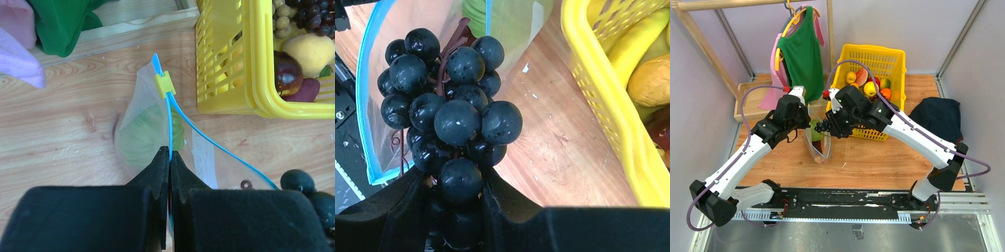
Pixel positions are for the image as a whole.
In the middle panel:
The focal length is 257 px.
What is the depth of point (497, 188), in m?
0.098
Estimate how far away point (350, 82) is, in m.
0.443
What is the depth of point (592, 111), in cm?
35.4
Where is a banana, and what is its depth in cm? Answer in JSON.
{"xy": [636, 36], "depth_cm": 30.8}
